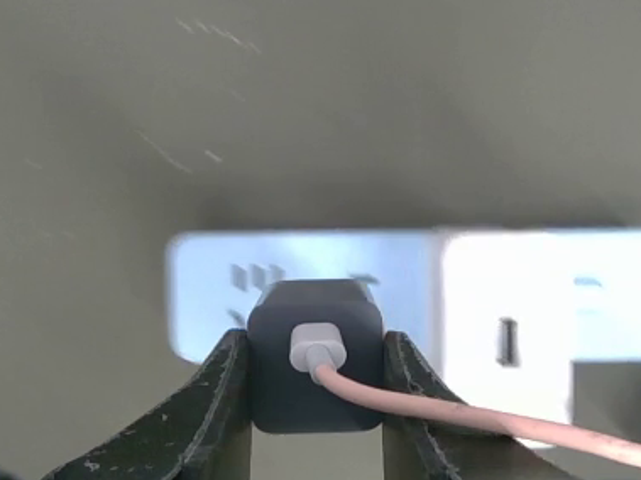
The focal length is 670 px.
Query: How far away from the viewer does the spot at pixel column 90, row 117 sit (centimetres)? Leave out the unit.
Result: 25.2
Query: Compute the depth of the spot at pixel column 489, row 63 in camera coordinates. Use centimetres. Leave out the unit.
Result: 24.4
Query: Give me the depth of the spot at pixel column 398, row 391. Use centimetres. Leave out the unit.
Result: 10.9
Query: Distance of the spot at pixel column 147, row 97 from camera < 40 centimetres? Yes or no?
Result: Yes
Query: How far back from the lens is the spot at pixel column 462, row 313 (centimetres)? Leave out the unit.
Result: 16.9
Query: What depth would a depth sensor at the camera report for the spot at pixel column 159, row 458 (centimetres)? Leave out the unit.
Result: 7.9
Query: Give the depth of the spot at pixel column 63, row 88 relative to the camera. Use centimetres. Leave out the unit.
Result: 25.2
